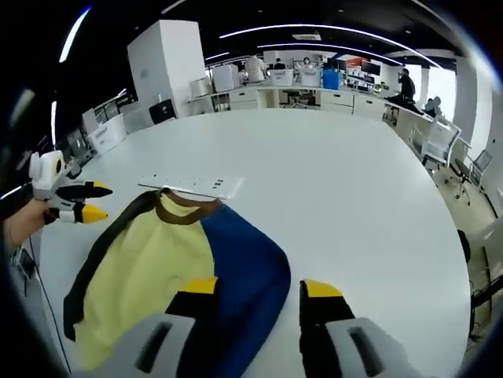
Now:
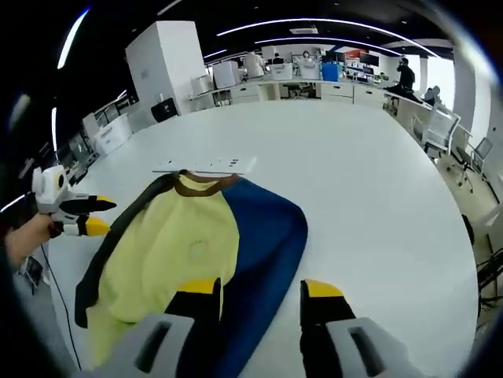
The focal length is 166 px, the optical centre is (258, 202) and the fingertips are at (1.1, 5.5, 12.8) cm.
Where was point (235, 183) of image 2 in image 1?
[216, 211]
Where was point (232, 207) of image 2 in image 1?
[210, 241]
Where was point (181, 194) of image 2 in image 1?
[160, 217]
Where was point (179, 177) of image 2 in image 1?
[161, 197]
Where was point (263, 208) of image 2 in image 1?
[244, 246]
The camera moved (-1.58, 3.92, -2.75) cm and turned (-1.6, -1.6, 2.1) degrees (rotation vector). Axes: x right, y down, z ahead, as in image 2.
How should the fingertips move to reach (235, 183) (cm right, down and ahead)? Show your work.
Same point in image 1: (216, 211)
Lens distortion: small
With the camera's turn undone = (216, 211) rotated by (1.6, 1.6, -2.1) degrees = (221, 208)
Shift in y = 208 - 183 = 25 px
Pixels from centre = 208 - 202 = 6 px
Depth = (focal length * move down - pixels from centre * move ahead) / shift = (166 * 3.92 - 6 * (-2.75)) / 25 = (650.72 - (-16.5)) / 25 = 667.22 / 25 = 26.7 cm
Right of the camera = (x - centre x) * depth / focal length = (235 - 258) * 26.7 / 166 = -3.7 cm
Down from the camera = (y - centre y) * depth / focal length = (183 - 202) * 26.7 / 166 = -3.1 cm
From the fingertips = (right, down, depth) - fingertips = (-3.7, -3.1, 26.7) - (1.1, 5.5, 12.8) = (-4.8, -8.6, 13.9) cm
Between the fingers? no
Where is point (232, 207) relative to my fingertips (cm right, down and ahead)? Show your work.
Same point in image 1: (210, 241)
Lens distortion: too large to triangulate
Estimated depth ~ 22.9 cm
Right of the camera = (x - centre x) * depth / focal length = (232 - 258) * 22.9 / 166 = -3.6 cm
Down from the camera = (y - centre y) * depth / focal length = (207 - 202) * 22.9 / 166 = 0.7 cm
From the fingertips = (right, down, depth) - fingertips = (-3.6, 0.7, 22.9) - (1.1, 5.5, 12.8) = (-4.7, -4.8, 10.1) cm
Between the fingers? no
